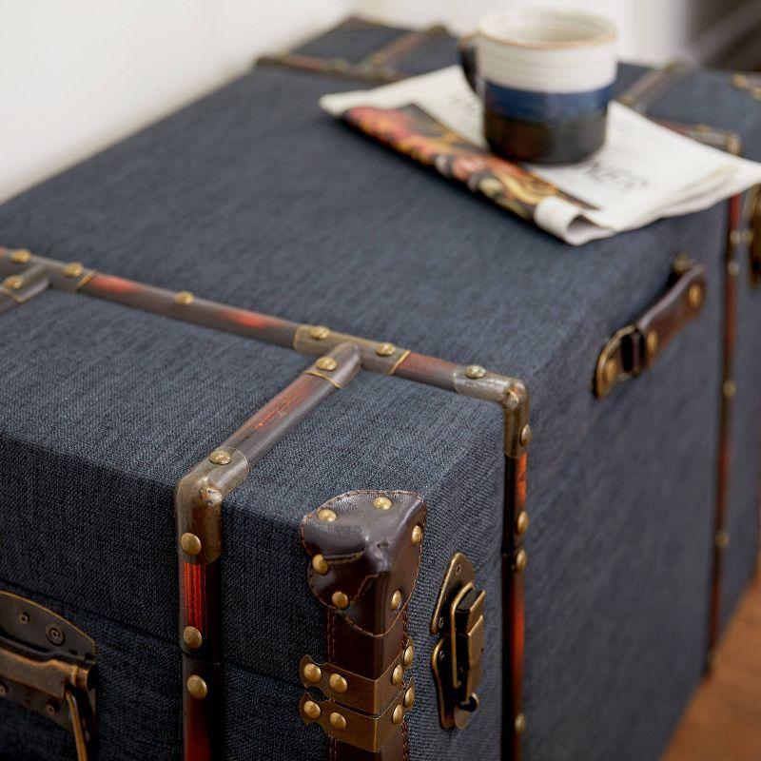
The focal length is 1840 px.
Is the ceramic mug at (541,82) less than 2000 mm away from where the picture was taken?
Yes
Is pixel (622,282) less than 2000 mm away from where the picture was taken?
Yes
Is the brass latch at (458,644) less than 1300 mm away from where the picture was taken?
Yes
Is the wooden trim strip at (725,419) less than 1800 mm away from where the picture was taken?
Yes
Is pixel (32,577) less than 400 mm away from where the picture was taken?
No
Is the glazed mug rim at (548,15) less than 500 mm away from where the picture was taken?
No
